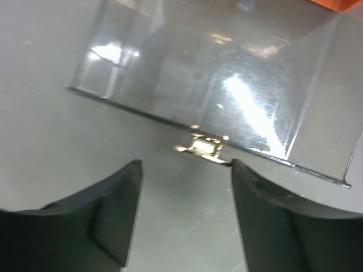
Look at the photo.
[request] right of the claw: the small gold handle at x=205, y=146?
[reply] Yes
